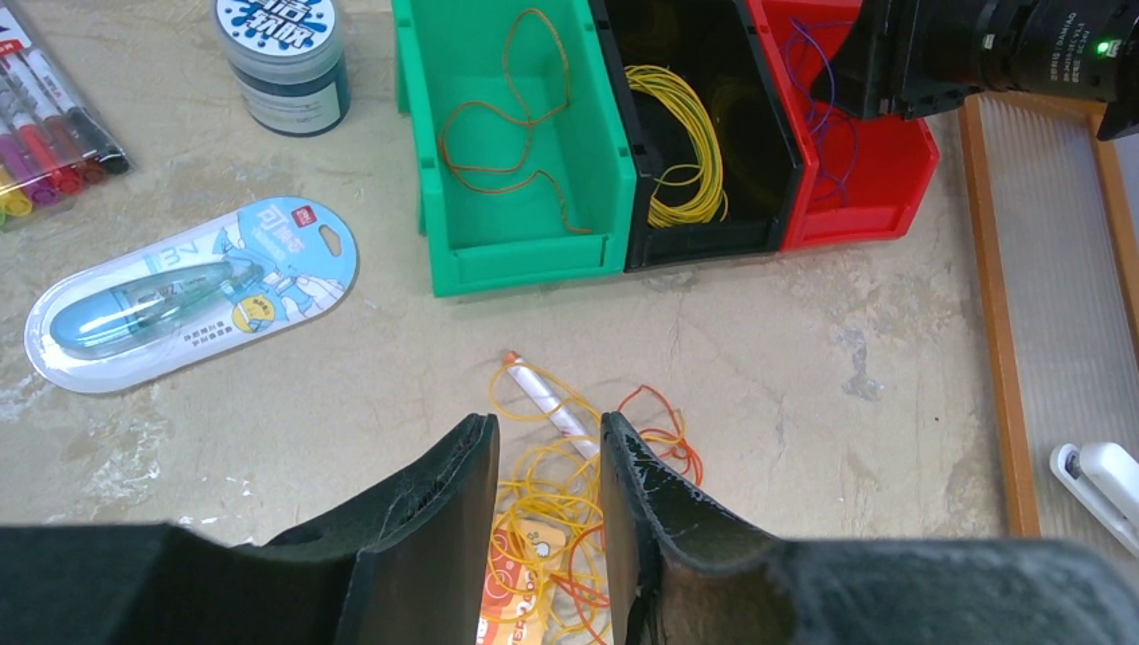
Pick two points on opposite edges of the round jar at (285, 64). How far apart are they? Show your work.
Actual size ≈ 5.9 cm
Edge pixels: (233, 71), (344, 58)
Apparent size = √((344 - 233)² + (71 - 58)²) = 112 px
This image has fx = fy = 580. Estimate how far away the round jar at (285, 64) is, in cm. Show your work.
Depth = focal length · actual size / apparent size = 580 · 5.9 / 112 = 30.6 cm
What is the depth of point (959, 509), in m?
0.42
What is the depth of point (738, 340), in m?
0.41
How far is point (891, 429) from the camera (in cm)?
42.8
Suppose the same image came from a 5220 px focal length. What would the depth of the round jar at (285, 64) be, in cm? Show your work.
Depth = focal length · actual size / apparent size = 5220 · 5.9 / 112 = 275.0 cm
